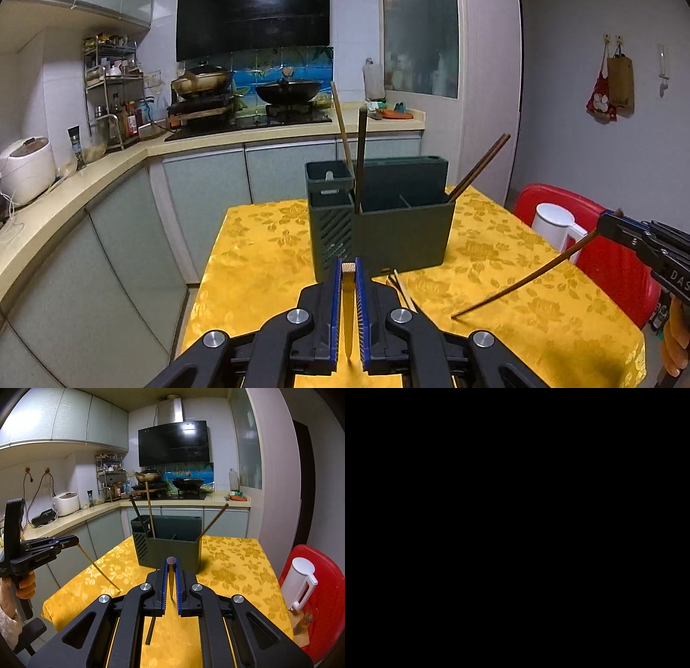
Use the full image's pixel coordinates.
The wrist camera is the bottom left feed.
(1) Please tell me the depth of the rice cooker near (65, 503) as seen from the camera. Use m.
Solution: 0.885 metres
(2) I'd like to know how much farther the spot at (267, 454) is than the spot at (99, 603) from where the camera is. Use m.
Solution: 0.483 metres
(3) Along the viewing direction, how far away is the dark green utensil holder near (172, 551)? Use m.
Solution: 0.379 metres
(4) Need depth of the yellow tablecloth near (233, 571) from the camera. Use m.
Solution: 0.379 metres
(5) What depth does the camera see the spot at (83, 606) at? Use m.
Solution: 0.253 metres
